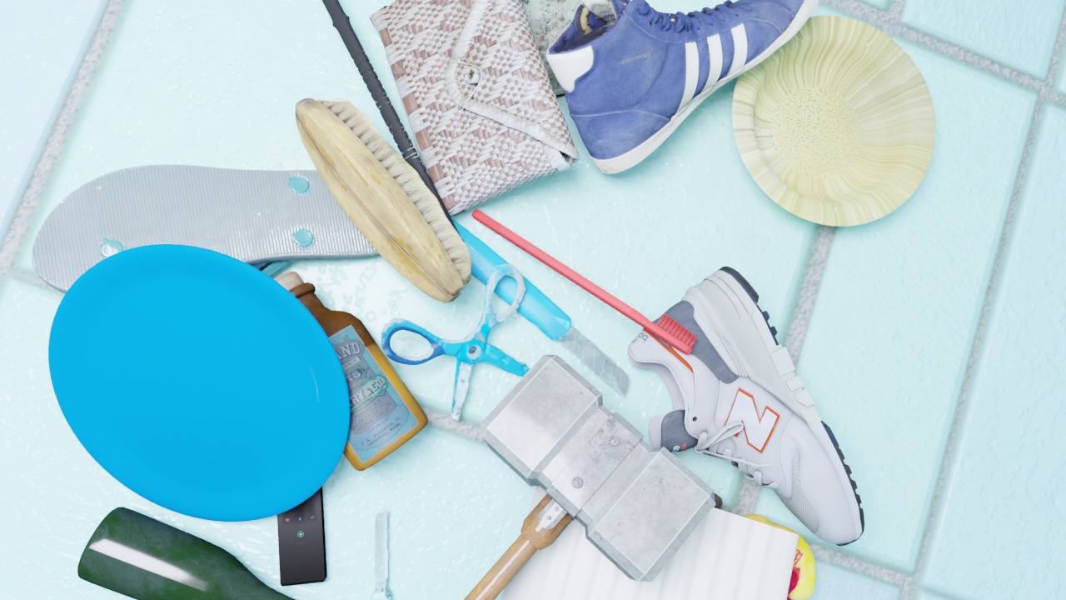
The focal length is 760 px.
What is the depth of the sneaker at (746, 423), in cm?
62.3
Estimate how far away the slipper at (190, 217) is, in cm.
60.3
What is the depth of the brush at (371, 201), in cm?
58.9
